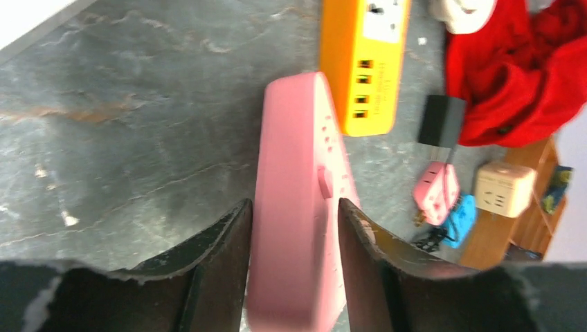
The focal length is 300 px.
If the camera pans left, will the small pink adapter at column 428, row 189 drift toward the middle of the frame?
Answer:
no
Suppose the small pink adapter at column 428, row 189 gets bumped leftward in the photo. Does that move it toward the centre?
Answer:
yes
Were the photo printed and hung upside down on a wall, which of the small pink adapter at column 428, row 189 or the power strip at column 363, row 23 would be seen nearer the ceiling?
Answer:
the small pink adapter
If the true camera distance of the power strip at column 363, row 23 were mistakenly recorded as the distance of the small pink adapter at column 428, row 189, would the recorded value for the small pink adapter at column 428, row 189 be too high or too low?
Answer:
too low
